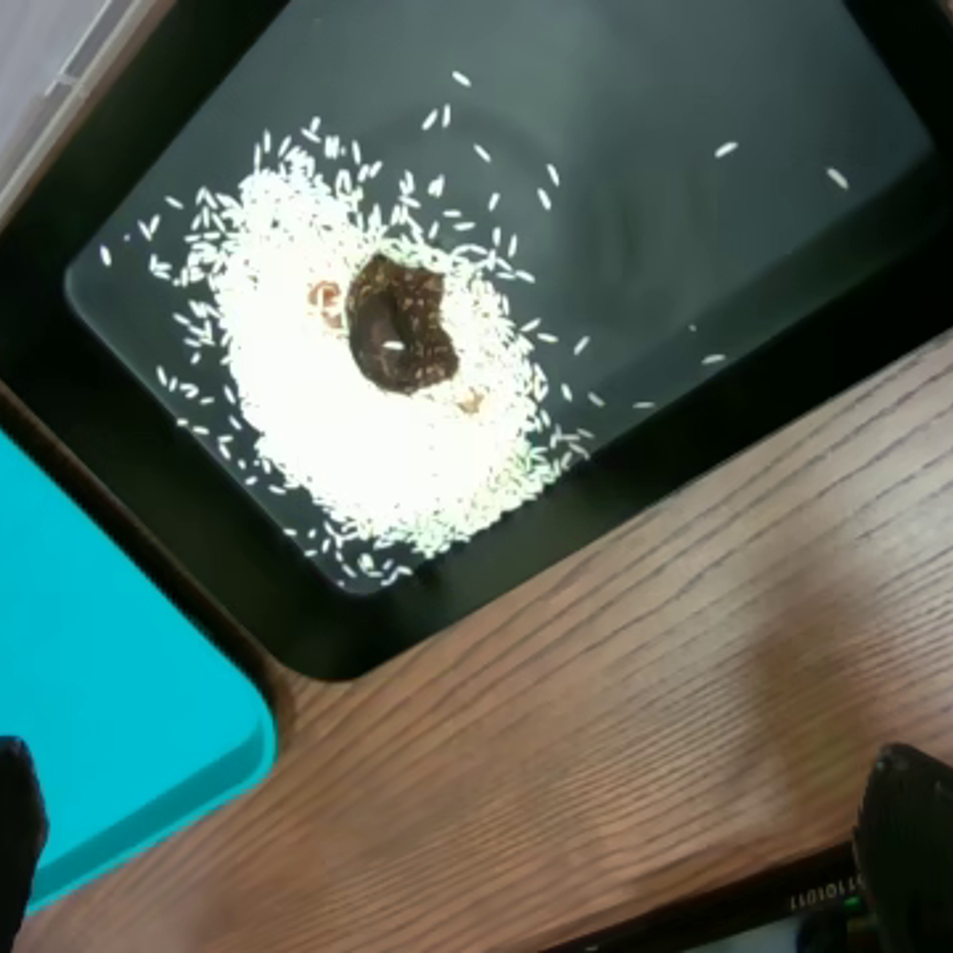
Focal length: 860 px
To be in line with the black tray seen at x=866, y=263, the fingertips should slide twelve centimetres to the right.
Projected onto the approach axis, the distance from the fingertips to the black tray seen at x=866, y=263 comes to seventeen centimetres.
